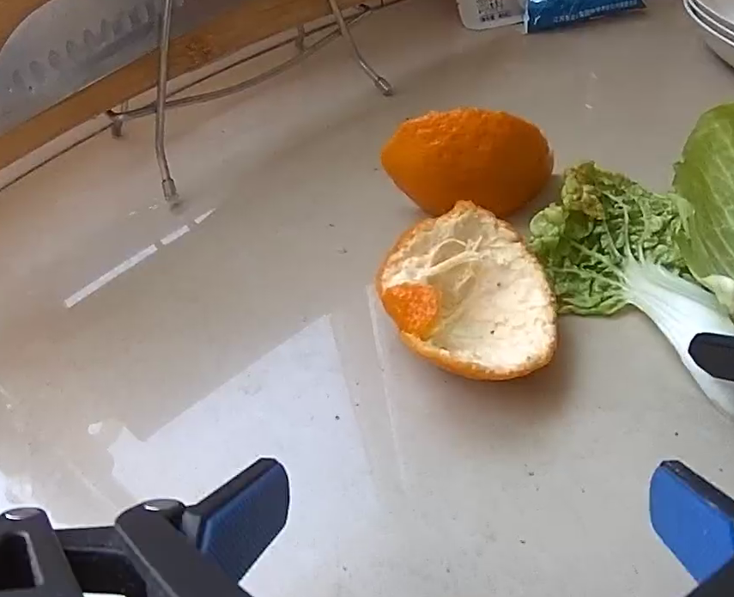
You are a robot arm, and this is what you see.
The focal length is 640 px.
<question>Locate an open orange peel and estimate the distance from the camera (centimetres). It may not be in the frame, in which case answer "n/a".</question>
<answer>[470, 307], 22.8 cm</answer>
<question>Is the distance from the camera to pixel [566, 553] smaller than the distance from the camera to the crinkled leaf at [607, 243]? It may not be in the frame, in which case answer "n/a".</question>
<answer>Yes.</answer>
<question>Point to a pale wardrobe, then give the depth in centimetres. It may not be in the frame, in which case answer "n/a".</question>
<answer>n/a</answer>
